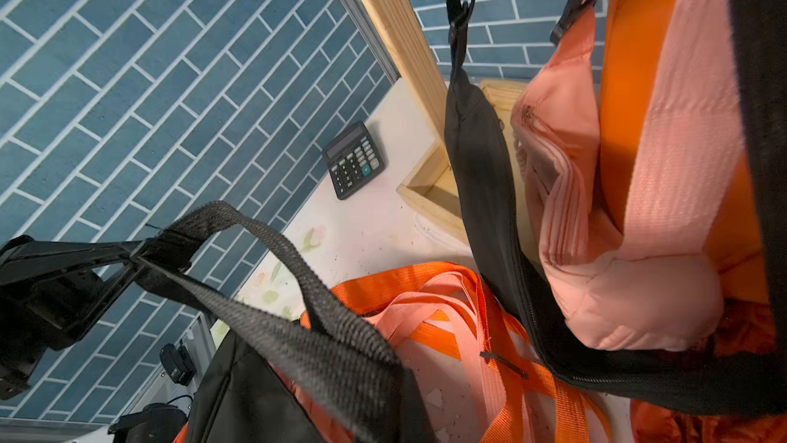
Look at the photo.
<question>Is the calculator small enough across to fit a 90 millimetres opening?
a) No
b) Yes</question>
<answer>a</answer>
<question>Which of these is closer to the viewer: the calculator or the black bag at [744, 383]?
a) the black bag
b) the calculator</question>
<answer>a</answer>
